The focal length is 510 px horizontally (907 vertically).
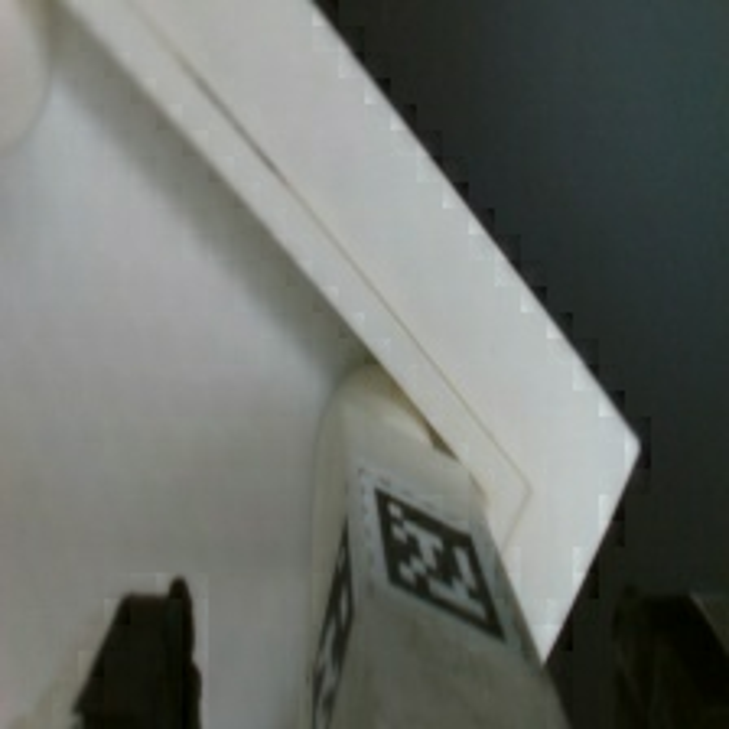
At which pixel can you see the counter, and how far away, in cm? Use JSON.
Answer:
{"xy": [554, 164], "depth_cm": 14.2}

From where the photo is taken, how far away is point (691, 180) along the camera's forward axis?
147mm

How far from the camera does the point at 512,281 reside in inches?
4.55

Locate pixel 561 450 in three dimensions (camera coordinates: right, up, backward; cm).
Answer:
(4.6, -1.2, -12.3)

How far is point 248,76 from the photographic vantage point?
0.339 feet

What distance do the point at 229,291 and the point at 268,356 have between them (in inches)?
0.55

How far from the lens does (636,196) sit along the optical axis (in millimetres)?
146

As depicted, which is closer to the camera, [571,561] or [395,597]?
[395,597]

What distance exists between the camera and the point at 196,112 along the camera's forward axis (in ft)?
0.339

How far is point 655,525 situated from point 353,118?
0.122m

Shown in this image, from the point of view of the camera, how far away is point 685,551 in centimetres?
16.4

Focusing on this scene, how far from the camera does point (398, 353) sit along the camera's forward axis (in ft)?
0.379

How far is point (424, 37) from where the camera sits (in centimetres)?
13.3

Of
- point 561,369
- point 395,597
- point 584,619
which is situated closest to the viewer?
point 395,597

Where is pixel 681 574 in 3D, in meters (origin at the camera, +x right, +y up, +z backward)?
(0.100, -0.039, -0.165)

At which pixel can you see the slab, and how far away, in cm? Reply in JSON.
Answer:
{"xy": [164, 359], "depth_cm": 13.6}

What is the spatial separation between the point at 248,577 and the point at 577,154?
0.374 feet

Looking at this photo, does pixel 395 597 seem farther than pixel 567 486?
No

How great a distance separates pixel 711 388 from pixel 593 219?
0.166 ft

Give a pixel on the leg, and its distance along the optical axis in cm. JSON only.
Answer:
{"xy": [424, 571], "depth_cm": 8.3}
